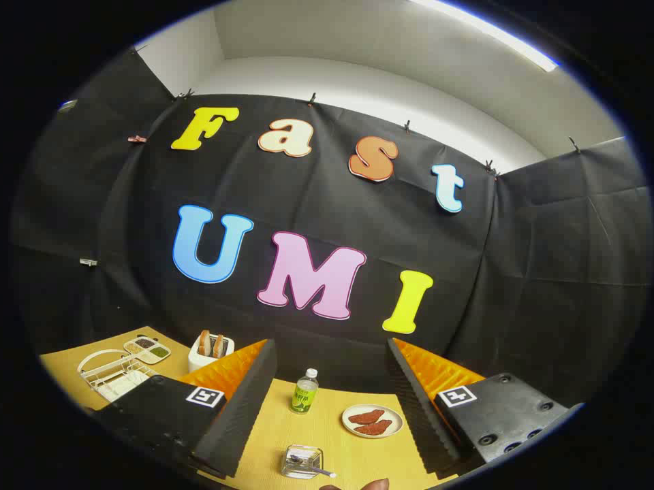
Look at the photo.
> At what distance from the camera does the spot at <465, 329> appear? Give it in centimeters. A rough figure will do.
79 cm
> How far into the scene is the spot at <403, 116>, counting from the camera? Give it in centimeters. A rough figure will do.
92 cm
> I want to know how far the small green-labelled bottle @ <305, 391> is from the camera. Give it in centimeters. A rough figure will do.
44 cm
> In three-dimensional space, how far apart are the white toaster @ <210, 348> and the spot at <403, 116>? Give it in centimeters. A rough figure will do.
137 cm
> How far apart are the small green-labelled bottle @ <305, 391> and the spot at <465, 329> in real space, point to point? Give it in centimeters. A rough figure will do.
76 cm
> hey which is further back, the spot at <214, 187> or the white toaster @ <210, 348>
the spot at <214, 187>
